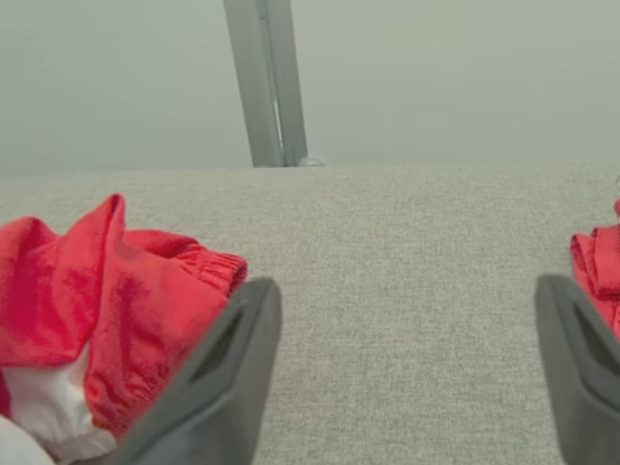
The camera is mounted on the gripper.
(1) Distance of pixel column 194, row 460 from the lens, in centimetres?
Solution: 7.9 centimetres.
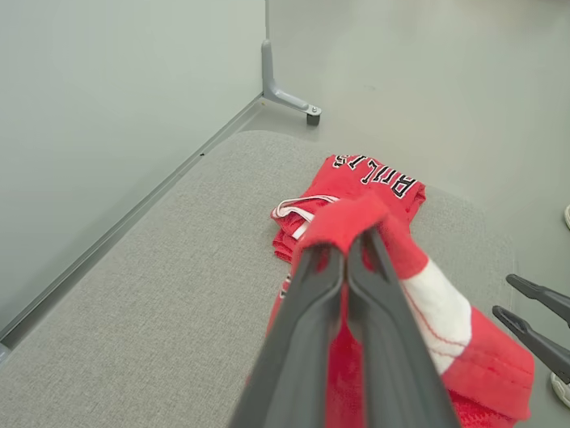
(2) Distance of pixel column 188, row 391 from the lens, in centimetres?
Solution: 40.8 centimetres.
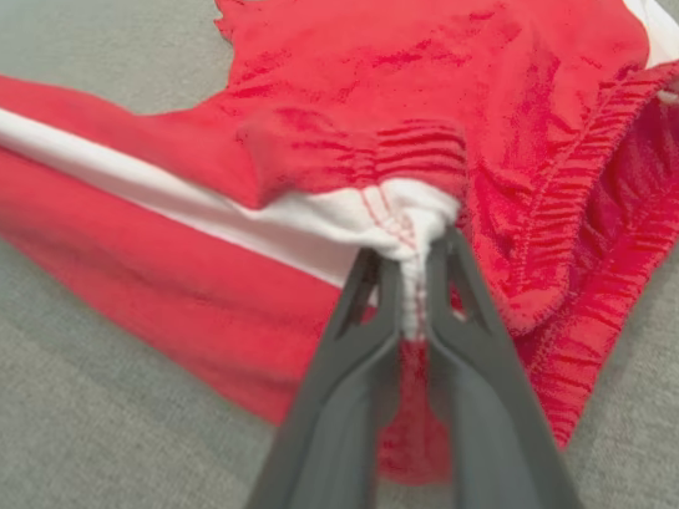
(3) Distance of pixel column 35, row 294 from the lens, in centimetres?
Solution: 28.6 centimetres.
